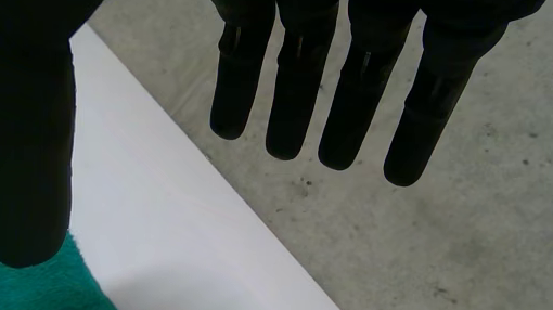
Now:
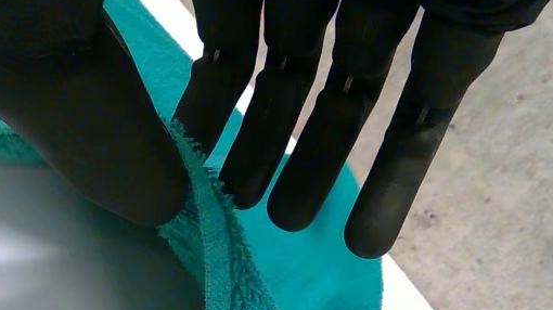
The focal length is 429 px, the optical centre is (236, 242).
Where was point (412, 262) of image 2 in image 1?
[293, 235]
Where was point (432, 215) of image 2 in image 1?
[308, 182]
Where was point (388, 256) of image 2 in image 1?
[269, 230]
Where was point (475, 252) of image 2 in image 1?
[352, 218]
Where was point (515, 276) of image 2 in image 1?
[392, 240]
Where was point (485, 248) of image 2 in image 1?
[361, 213]
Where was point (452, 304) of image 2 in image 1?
[335, 275]
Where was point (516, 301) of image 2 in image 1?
[395, 266]
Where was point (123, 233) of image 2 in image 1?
out of view
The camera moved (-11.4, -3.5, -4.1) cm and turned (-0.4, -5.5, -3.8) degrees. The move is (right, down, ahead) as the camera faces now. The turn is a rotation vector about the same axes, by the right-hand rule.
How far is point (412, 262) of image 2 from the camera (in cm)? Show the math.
Match in image 1: (293, 235)
Lens distortion: small
Without the rotation = (293, 235) rotated by (0.4, 5.5, 3.8) degrees = (336, 237)
Shift in x = 336 − 412 = -76 px
Pixels from centre = 336 − 236 = 100 px
Depth = (focal length × move right − pixels from centre × move ahead) / shift = (429 × (-11.4) − 100 × (-4.1)) / (-76) = (-4890.6 − (-410)) / (-76) = -4480.6 / (-76) = 59.0 cm
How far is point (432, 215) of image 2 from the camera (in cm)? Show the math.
Match in image 1: (308, 182)
Lens distortion: small
Without the rotation = (308, 182) rotated by (0.4, 5.5, 3.8) degrees = (355, 184)
Shift in x = 355 − 432 = -77 px
Pixels from centre = 355 − 236 = 119 px
Depth = (focal length × move right − pixels from centre × move ahead) / shift = (429 × (-11.4) − 119 × (-4.1)) / (-77) = (-4890.6 − (-487.9)) / (-77) = -4402.7 / (-77) = 57.2 cm
